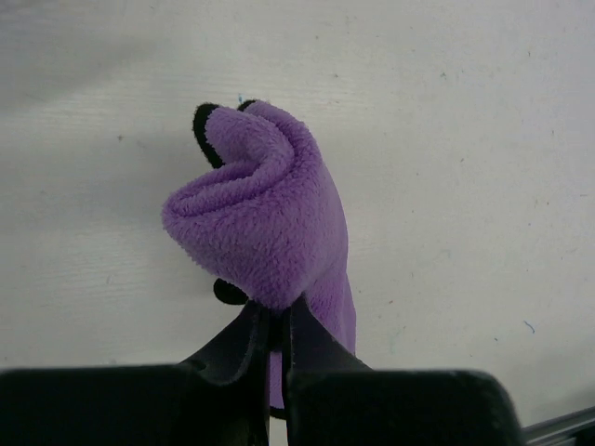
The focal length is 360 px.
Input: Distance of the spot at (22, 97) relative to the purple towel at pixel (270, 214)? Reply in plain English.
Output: From the purple towel at pixel (270, 214) to the spot at (22, 97) it is 0.195 metres.
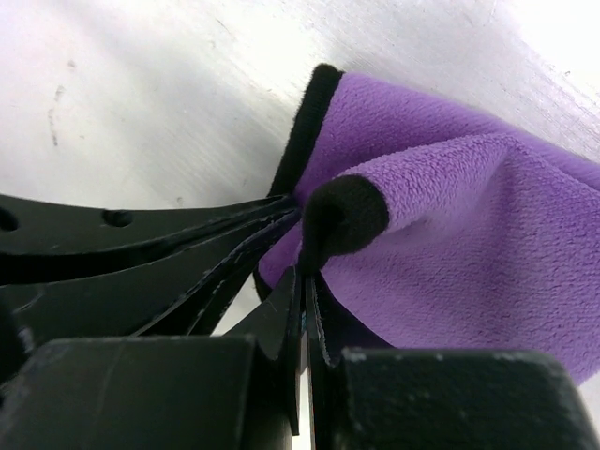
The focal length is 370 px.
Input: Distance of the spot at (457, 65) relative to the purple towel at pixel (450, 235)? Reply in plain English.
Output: From the purple towel at pixel (450, 235) to the spot at (457, 65) it is 0.062 metres.
